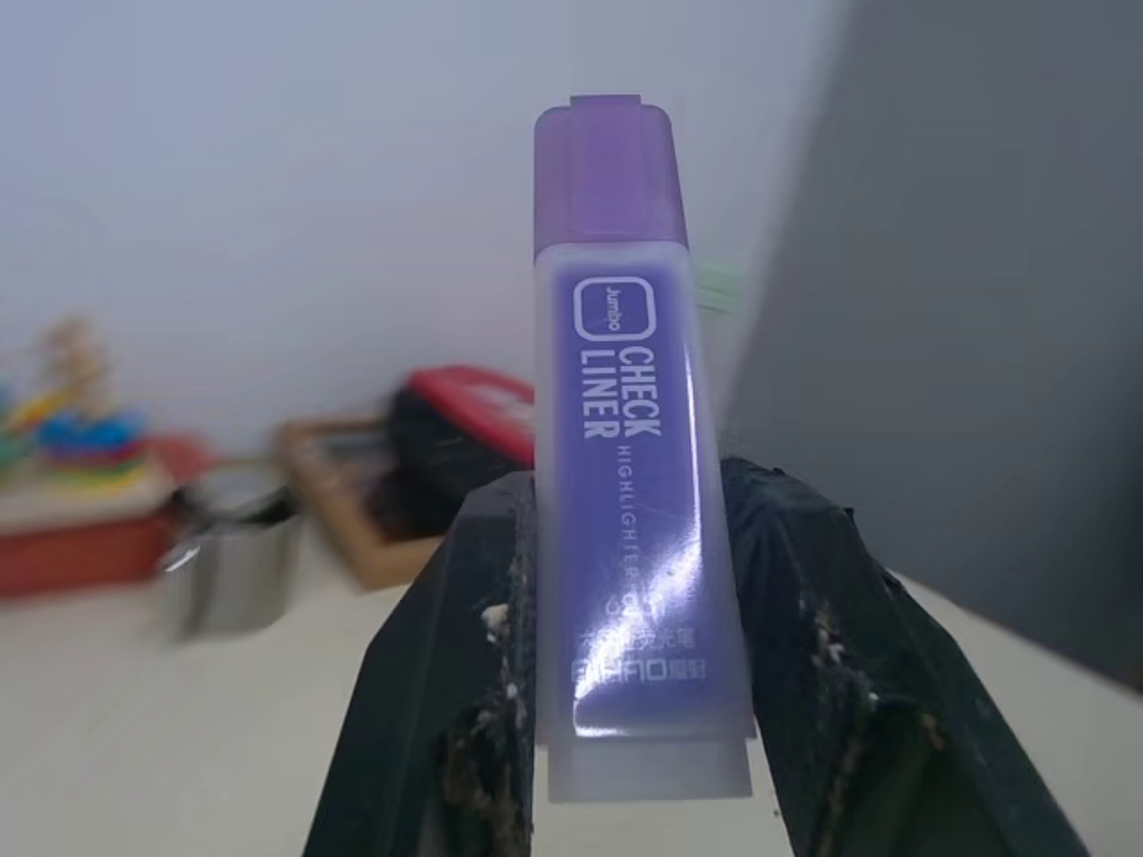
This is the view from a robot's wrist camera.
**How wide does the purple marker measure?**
2.4 centimetres or so.

